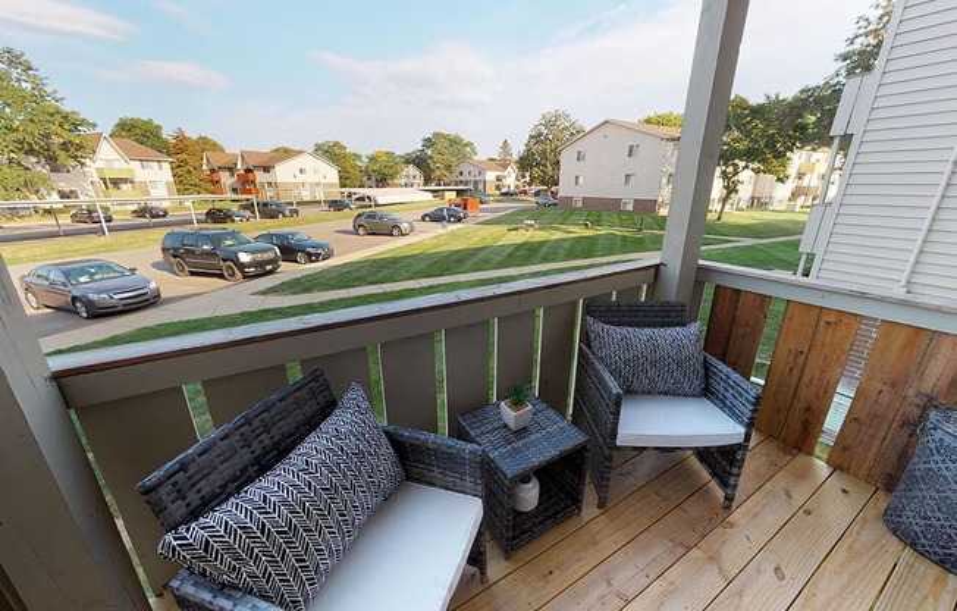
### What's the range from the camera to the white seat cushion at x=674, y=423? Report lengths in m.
1.51 m

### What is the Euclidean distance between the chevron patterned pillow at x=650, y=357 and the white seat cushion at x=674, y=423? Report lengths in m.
0.26 m

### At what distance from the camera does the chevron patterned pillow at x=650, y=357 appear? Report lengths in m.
1.63 m

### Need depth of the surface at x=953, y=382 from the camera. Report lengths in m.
1.41 m

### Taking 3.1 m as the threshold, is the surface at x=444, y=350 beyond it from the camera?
no

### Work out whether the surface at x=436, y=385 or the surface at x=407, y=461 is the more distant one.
the surface at x=436, y=385

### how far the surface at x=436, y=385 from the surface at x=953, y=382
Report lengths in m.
1.77 m

